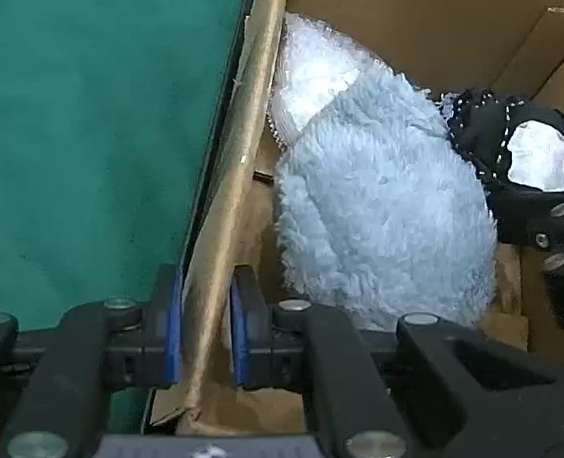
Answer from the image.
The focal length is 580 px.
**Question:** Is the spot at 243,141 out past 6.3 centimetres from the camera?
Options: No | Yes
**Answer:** Yes

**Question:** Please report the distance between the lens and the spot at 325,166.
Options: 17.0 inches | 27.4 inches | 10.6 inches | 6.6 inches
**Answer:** 6.6 inches

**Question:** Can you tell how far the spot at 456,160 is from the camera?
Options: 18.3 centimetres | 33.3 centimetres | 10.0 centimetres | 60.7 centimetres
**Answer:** 18.3 centimetres

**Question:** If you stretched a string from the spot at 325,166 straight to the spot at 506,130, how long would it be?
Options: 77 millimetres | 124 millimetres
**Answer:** 77 millimetres

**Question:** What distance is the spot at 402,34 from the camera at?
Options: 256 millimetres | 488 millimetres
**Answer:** 256 millimetres

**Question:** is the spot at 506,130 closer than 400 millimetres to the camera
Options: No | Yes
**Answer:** Yes

